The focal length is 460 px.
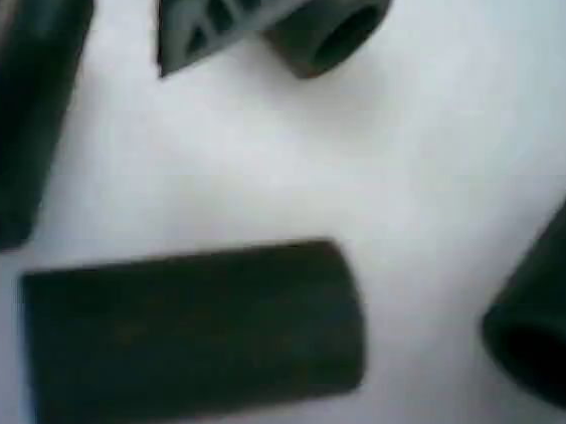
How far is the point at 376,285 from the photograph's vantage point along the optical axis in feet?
0.568

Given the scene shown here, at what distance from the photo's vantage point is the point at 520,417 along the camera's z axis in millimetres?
201

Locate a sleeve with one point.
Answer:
(195, 333)

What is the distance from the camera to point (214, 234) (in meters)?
0.164

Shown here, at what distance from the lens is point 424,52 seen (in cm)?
13.9

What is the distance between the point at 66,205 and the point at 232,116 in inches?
2.65

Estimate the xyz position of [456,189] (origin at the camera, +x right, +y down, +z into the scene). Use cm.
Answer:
(5.9, -0.8, 15.8)

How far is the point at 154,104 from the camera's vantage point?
0.477 feet

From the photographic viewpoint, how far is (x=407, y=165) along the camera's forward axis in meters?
0.154

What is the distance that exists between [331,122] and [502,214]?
0.069m

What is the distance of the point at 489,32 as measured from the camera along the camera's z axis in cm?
13.7

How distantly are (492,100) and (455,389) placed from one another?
4.67 inches

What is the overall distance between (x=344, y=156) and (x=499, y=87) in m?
0.052

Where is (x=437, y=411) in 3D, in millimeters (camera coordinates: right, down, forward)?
(65, 85, 199)

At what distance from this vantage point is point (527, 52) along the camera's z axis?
14.0 cm
